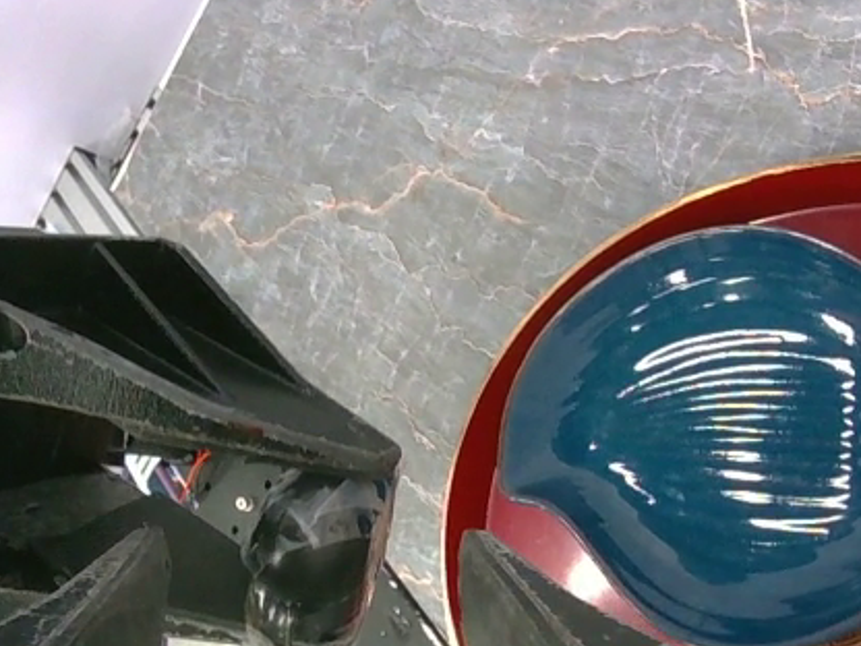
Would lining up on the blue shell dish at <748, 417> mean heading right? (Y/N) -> Y
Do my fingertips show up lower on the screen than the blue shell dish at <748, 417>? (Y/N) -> Y
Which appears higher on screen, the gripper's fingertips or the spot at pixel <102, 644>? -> the gripper's fingertips
